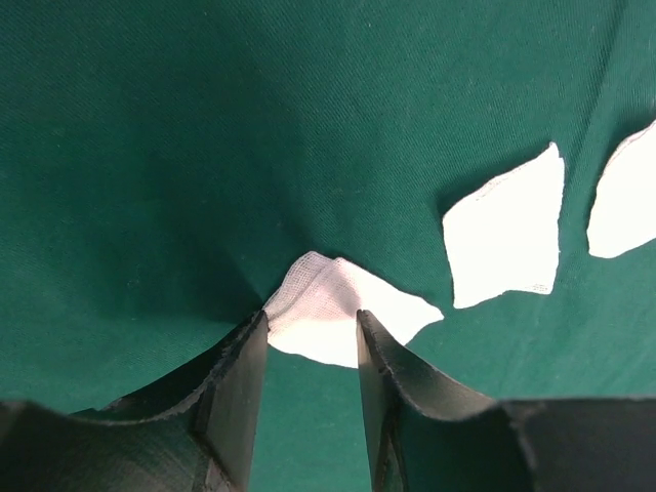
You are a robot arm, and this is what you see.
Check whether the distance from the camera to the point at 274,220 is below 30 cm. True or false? True.
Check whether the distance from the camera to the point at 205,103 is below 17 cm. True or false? True.
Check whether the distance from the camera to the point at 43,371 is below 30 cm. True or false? True.
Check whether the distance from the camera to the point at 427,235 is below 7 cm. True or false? False.
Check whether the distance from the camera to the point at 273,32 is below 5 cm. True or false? False.
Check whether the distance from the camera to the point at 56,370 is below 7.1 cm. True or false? False.
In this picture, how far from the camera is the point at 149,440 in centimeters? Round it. Around 5 cm.
